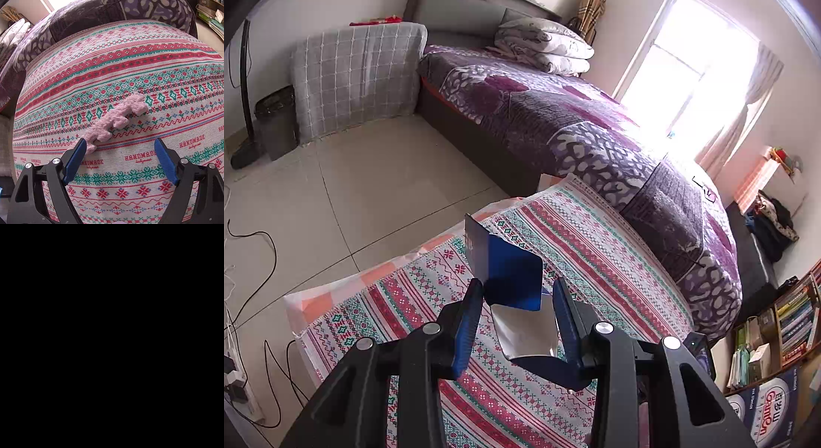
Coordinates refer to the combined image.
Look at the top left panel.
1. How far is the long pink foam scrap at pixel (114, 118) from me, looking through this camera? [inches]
about 5.0 in
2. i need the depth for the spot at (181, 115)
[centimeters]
about 11.5 cm
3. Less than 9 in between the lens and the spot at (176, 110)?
yes
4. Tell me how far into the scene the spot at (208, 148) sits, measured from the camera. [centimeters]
about 9.0 cm
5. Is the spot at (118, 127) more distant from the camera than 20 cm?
no
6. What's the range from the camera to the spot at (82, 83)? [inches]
about 6.7 in
